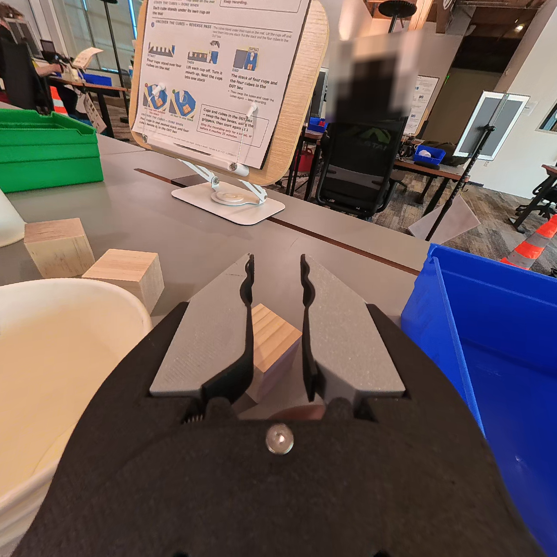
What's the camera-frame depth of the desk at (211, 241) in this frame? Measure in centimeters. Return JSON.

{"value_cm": 39.4}

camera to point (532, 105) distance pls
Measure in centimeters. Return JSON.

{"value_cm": 429.8}

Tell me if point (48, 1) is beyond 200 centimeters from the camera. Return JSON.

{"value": true}

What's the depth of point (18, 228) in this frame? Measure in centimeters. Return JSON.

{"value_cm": 32.2}

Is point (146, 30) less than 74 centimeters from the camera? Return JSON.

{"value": true}

